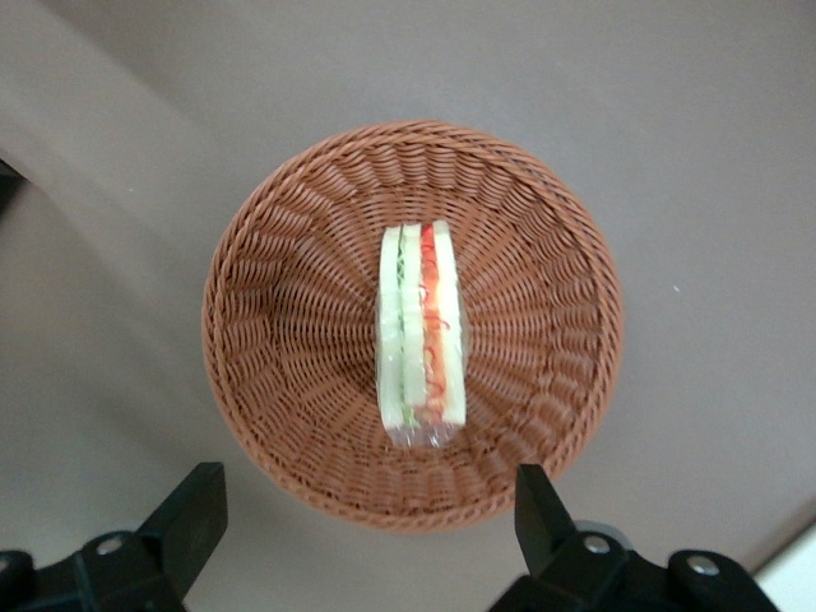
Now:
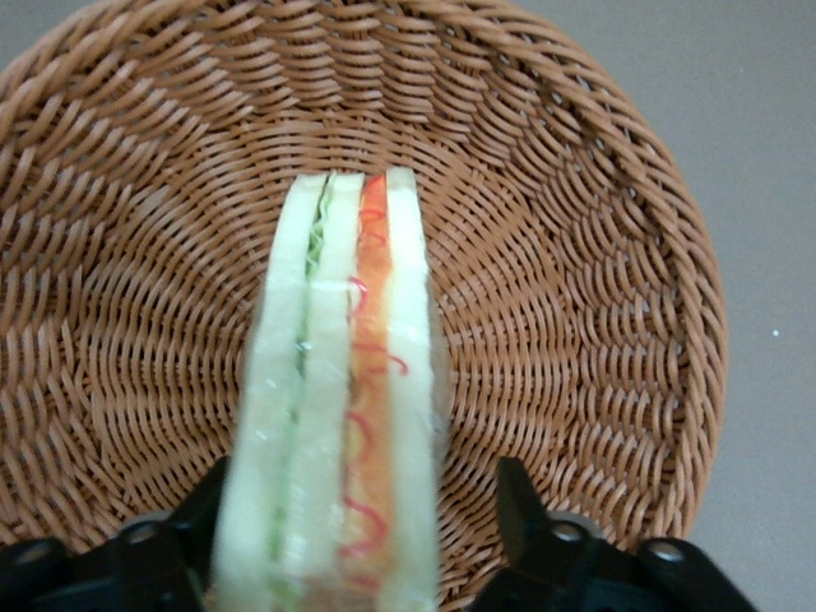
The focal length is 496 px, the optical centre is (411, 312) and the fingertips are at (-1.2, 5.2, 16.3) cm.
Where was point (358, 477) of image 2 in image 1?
[431, 371]
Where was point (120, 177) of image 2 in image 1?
[290, 236]
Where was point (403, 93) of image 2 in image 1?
[438, 176]
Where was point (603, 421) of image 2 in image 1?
[565, 348]
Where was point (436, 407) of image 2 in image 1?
[463, 343]
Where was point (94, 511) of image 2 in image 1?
[289, 415]
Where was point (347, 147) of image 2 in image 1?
[409, 207]
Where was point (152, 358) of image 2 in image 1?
[313, 331]
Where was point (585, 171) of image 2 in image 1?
[540, 214]
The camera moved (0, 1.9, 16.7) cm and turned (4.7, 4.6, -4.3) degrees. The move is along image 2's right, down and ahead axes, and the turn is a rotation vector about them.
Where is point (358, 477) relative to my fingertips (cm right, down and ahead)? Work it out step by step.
Match in image 1: (431, 371)
Lens distortion: small
Without the rotation = (431, 371) rotated by (-4.7, -4.6, 4.3) degrees = (385, 413)
Parallax in y = 413 - 477 = -64 px
Pixels from centre = 413 - 312 = 101 px
Depth = (focal length * move down - pixels from centre * move ahead) / parallax = (496 * 1.9 - 101 * 16.7) / (-64) = (942.4 - 1686.7) / (-64) = -744.3 / (-64) = 11.6 cm
Right of the camera = (x - centre x) * depth / focal length = (358 - 411) * 11.6 / 496 = -1.2 cm
Down from the camera = (y - centre y) * depth / focal length = (477 - 312) * 11.6 / 496 = 3.9 cm
Offset = (right, down, depth) - fingertips = (-1.2, 3.9, 11.6) - (-1.2, 5.2, 16.3) = (0.0, -1.3, -4.7) cm
Between the fingers? no
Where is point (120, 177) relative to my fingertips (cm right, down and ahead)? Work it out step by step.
Match in image 1: (290, 236)
Lens distortion: small
Without the rotation = (290, 236) rotated by (-4.7, -4.6, 4.3) degrees = (253, 266)
Parallax in x = 253 - 120 = 133 px
Pixels from centre = 253 - 411 = -158 px
Depth = (focal length * move right - pixels from centre * move ahead) / parallax = (496 * 0 - (-158) * 16.7) / 133 = (0 - (-2638.6)) / 133 = 2638.6 / 133 = 19.8 cm
Right of the camera = (x - centre x) * depth / focal length = (120 - 411) * 19.8 / 496 = -11.6 cm
Down from the camera = (y - centre y) * depth / focal length = (177 - 312) * 19.8 / 496 = -5.4 cm
Offset = (right, down, depth) - fingertips = (-11.6, -5.4, 19.8) - (-1.2, 5.2, 16.3) = (-10.4, -10.6, 3.5) cm
Between the fingers? no
